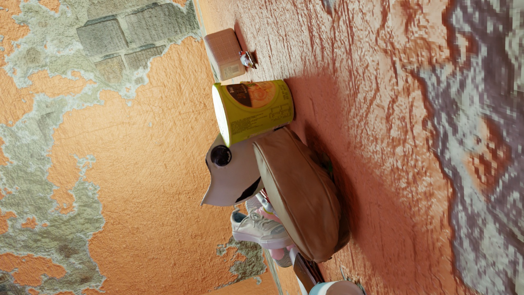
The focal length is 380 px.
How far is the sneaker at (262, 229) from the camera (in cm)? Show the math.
Edge pixels: (231, 225), (293, 243)
True span across the view ≈ 17.1 cm
Span in the image = √((293 − 231)² + (243 − 225)²) = 65 px
Distance = focal length × true span / span in the image = 380 × 17.1 / 65 = 100.0 cm
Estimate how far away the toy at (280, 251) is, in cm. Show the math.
Edge pixels: (255, 210), (283, 257)
True span across the view ≈ 15.9 cm
Span in the image = √((283 − 255)² + (257 − 210)²) = 55 px
Distance = focal length × true span / span in the image = 380 × 15.9 / 55 = 109.9 cm
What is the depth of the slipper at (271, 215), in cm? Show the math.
Edge pixels: (254, 196), (290, 266)
True span across the view ≈ 24.3 cm
Span in the image = √((290 − 254)² + (266 − 196)²) = 79 px
Distance = focal length × true span / span in the image = 380 × 24.3 / 79 = 116.9 cm
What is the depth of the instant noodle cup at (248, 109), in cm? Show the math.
Edge pixels: (215, 112), (294, 112)
True span across the view ≈ 13.9 cm
Span in the image = 294 − 215 = 79 px
Distance = focal length × true span / span in the image = 380 × 13.9 / 79 = 66.9 cm
